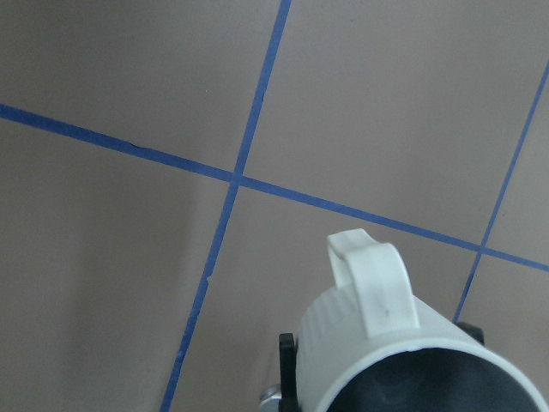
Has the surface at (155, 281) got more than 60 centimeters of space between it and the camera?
Nope

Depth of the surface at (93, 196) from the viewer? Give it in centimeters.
Approximately 34 centimeters.

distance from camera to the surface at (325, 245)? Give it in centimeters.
45 centimeters from the camera.

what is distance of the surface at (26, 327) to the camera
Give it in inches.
Its depth is about 13 inches.

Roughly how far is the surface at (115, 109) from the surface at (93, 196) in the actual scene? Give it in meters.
About 0.07 meters, straight-line.

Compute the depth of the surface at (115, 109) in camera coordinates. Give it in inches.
It's about 13 inches away.

